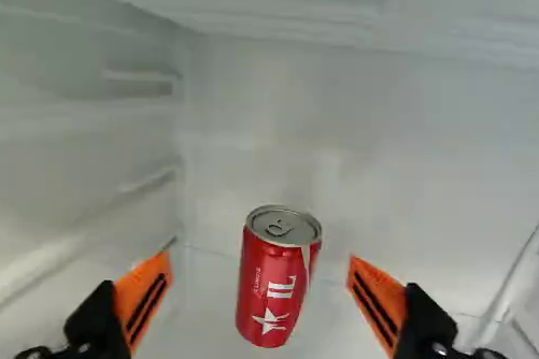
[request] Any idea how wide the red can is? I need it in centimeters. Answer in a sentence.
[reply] The width of the red can is 5.0 cm.
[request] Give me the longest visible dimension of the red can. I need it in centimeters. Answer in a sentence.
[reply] In the real world, the longest dimension of the red can is about 10.7 cm.
